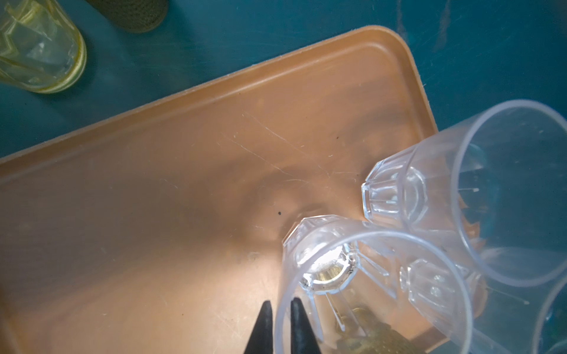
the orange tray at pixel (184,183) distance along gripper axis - 0.087 m
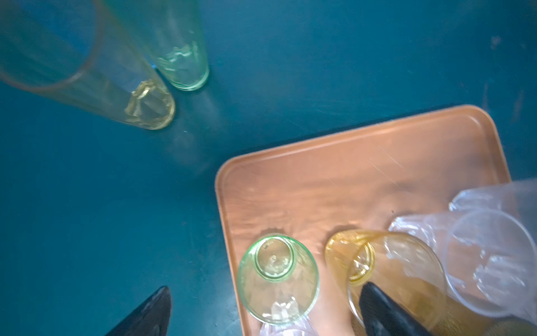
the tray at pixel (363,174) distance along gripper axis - 0.171 m
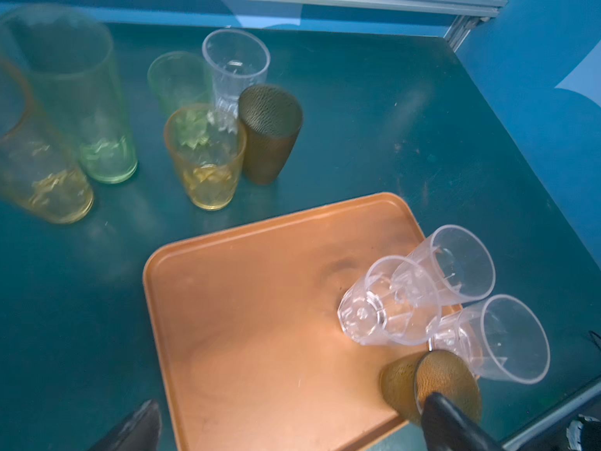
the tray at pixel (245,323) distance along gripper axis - 0.177 m
